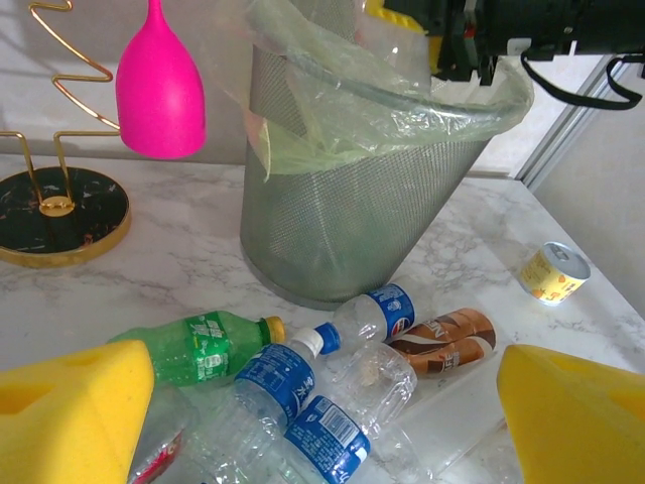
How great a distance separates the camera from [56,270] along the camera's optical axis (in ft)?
1.388

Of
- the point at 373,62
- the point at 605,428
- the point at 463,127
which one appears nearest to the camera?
the point at 605,428

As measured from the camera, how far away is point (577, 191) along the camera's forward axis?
0.794m

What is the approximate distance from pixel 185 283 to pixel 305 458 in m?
0.239

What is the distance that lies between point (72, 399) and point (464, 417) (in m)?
0.379

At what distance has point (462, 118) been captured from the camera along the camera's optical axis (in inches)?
10.98

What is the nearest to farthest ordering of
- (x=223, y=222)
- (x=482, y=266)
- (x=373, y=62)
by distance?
(x=373, y=62)
(x=223, y=222)
(x=482, y=266)

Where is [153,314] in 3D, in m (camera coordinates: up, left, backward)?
(-0.078, 0.178, -0.418)

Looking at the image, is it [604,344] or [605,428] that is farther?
[604,344]

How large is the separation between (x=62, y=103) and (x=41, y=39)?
0.261 ft

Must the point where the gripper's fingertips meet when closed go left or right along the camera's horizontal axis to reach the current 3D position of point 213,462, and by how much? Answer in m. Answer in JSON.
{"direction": "left", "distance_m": 0.083}

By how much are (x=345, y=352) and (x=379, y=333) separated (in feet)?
0.139

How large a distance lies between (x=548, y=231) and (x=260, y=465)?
26.19 inches

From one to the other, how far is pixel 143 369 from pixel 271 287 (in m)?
0.382

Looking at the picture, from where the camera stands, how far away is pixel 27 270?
0.414 m

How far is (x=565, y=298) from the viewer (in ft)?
2.008

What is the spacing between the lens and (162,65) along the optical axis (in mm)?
332

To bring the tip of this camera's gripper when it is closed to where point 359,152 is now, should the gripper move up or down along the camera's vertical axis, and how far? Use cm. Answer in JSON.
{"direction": "up", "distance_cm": 9.4}

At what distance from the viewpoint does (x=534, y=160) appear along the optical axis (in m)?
0.848

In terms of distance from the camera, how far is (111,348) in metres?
0.086

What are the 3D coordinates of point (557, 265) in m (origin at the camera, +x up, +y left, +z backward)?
(-0.037, -0.340, -0.563)

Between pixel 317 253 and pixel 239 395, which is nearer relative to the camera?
pixel 239 395

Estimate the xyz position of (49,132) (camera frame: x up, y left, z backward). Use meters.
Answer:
(0.148, 0.373, -0.537)

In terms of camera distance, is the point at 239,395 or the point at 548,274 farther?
the point at 548,274

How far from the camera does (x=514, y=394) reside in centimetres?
8.8

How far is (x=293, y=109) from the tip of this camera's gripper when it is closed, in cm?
23.0

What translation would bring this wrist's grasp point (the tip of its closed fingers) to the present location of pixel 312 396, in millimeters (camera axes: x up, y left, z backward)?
(-115, 9, -269)
